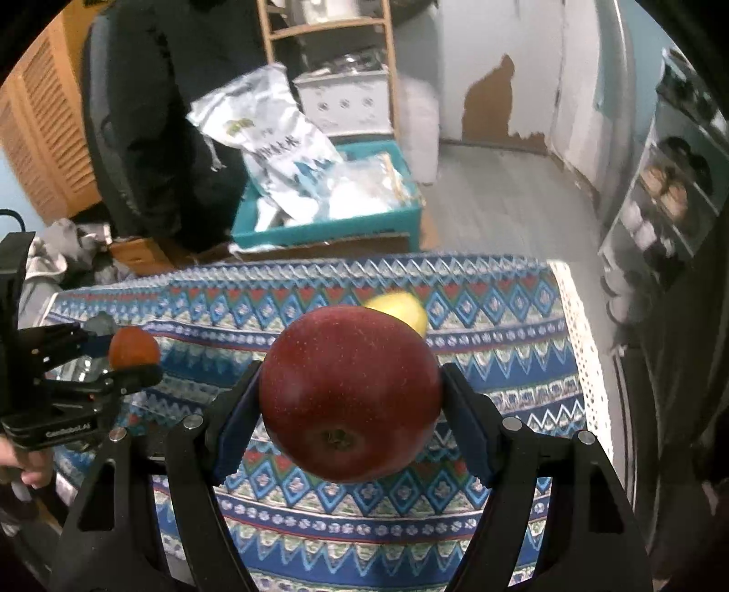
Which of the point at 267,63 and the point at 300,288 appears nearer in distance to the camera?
the point at 300,288

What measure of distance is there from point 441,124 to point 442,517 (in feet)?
5.347

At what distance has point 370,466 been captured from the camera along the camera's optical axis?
8.1 centimetres

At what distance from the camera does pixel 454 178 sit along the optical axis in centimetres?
114.4

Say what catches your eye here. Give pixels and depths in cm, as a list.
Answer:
- dark red apple [348, 391]: 7.8 cm

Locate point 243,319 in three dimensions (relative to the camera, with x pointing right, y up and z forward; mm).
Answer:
(-145, -34, 356)

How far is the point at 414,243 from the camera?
530 millimetres

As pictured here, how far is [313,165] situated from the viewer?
21.12 inches

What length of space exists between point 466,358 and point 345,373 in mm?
257

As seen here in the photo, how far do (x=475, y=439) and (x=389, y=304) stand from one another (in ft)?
0.706

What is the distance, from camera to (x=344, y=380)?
0.261 ft

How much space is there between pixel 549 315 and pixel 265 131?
1.931 ft

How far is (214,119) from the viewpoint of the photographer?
405mm

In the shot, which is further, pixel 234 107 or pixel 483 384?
pixel 234 107

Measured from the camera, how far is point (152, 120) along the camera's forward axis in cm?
38.9

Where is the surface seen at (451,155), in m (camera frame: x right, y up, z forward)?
(0.514, 0.723, 1.277)

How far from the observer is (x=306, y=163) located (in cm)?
52.8
